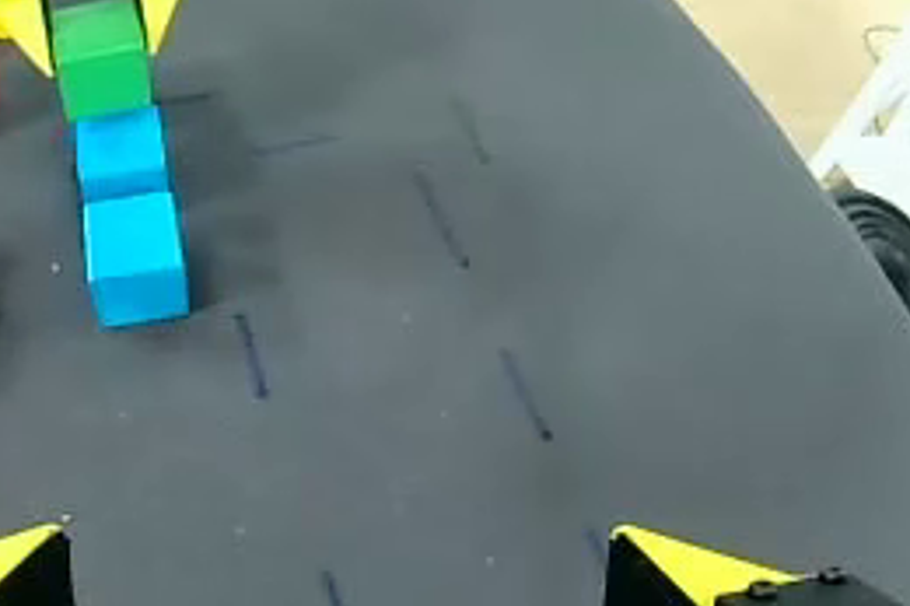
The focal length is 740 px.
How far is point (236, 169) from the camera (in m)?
0.281
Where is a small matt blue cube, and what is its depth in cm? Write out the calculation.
Pixel: (138, 267)
Edge pixels: (125, 196), (144, 321)
Apparent size = sqrt((144 - 125)^2 + (321 - 196)^2) = 126 px
Real size ≈ 4.0 cm
Distance from the camera = focal length * real size / apparent size = 740 * 4.0 / 126 = 23.5 cm
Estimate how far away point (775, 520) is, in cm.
22.5
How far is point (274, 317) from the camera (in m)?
0.247
